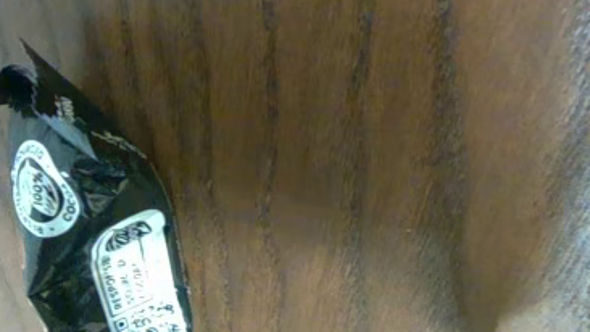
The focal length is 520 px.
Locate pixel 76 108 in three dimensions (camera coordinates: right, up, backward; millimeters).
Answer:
(-35, 9, -85)

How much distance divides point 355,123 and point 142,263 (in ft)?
0.159

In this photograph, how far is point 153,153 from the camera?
10.0 centimetres

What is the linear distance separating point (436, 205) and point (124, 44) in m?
0.060

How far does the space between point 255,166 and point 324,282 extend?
0.028m

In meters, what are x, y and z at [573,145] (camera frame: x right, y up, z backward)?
(0.042, 0.003, -0.078)

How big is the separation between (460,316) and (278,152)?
4.7 cm

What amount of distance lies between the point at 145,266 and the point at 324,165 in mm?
40

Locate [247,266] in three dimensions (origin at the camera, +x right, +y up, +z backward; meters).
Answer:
(-0.010, -0.021, -0.106)

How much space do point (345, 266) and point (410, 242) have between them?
1.4cm

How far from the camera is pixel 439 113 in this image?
0.266 ft

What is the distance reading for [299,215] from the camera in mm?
97

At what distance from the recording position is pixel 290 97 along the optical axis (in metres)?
0.087

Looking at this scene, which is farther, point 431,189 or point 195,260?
point 195,260

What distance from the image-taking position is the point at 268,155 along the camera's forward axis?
3.66 inches

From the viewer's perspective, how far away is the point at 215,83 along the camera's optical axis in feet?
0.294

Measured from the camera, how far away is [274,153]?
93 millimetres

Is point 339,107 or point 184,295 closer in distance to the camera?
point 339,107

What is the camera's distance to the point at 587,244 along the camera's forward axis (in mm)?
84

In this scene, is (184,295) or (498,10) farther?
(184,295)

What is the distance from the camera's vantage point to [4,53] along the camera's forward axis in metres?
0.099
